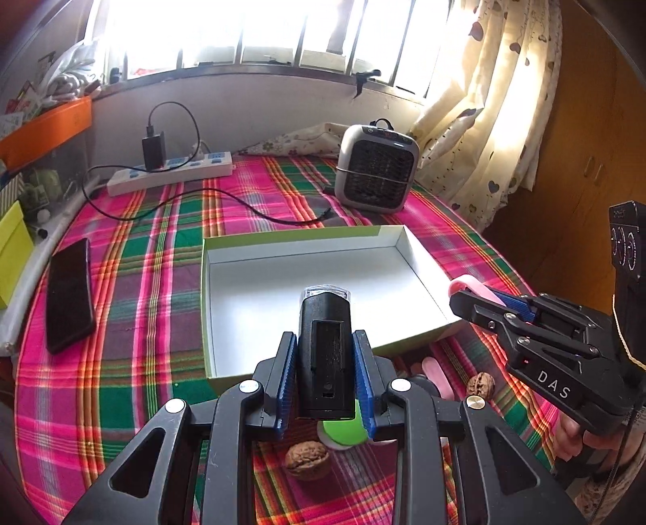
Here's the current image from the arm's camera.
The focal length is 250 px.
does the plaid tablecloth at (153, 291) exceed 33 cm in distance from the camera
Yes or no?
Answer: No
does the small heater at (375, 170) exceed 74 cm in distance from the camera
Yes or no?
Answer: No
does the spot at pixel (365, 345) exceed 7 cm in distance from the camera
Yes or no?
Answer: Yes
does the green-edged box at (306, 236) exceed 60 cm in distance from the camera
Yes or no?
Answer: No
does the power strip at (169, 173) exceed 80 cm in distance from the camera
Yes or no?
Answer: No
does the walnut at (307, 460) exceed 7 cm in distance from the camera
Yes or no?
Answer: Yes
